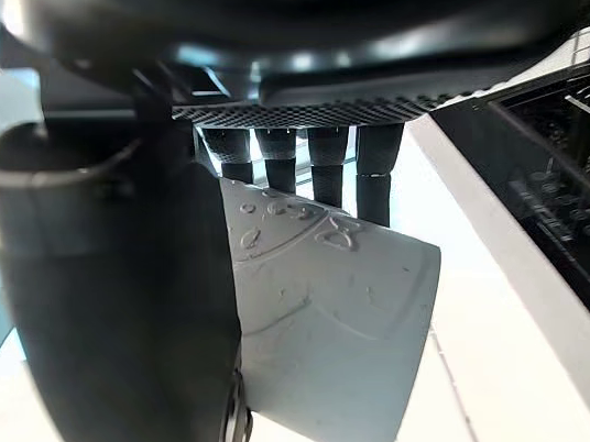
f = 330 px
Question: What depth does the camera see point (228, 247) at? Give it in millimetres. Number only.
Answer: 68

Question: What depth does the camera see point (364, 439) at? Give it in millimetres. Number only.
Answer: 82

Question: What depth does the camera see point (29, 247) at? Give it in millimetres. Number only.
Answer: 42

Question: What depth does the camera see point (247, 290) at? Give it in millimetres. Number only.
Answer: 88

